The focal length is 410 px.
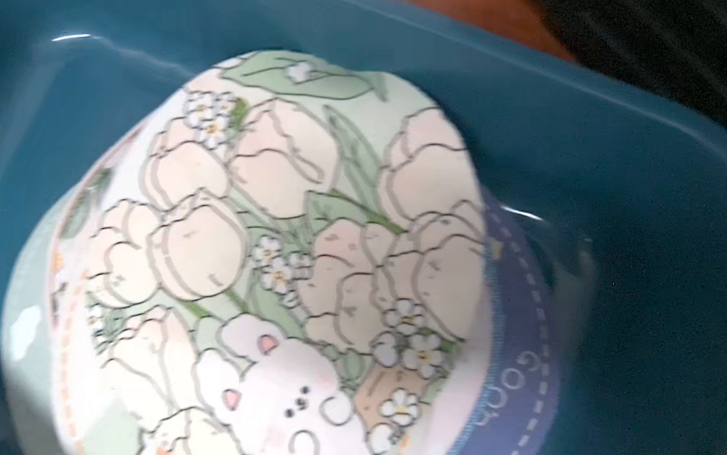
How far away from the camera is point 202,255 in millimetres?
167

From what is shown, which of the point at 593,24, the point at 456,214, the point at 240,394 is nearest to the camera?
the point at 240,394

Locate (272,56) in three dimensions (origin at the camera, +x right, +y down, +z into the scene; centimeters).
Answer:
(-4.4, -7.4, 19.3)

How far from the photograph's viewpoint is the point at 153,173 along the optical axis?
173 mm

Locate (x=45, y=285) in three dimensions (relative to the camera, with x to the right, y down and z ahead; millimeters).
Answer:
(-156, 26, 169)

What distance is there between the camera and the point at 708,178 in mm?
172

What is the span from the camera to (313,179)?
0.592 feet

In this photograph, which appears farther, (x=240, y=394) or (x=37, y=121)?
(x=37, y=121)

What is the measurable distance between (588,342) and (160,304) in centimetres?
19.4

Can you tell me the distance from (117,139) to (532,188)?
21.1 centimetres

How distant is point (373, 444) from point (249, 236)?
0.096 meters

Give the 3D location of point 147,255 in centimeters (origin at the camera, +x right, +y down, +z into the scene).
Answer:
(-9.5, 1.1, 16.3)

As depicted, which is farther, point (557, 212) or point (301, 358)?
point (557, 212)

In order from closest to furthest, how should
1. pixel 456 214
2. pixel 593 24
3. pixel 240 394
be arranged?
pixel 240 394, pixel 456 214, pixel 593 24

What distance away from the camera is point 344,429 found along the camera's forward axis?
0.164m

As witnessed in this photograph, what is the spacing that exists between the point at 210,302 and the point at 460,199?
0.368 feet

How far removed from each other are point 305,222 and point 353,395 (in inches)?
2.79

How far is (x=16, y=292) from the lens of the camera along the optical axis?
0.175 meters

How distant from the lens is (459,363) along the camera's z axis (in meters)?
0.179

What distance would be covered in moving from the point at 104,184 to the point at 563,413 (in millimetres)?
235

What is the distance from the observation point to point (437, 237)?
0.182 metres

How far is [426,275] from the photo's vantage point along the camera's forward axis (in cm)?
17.9
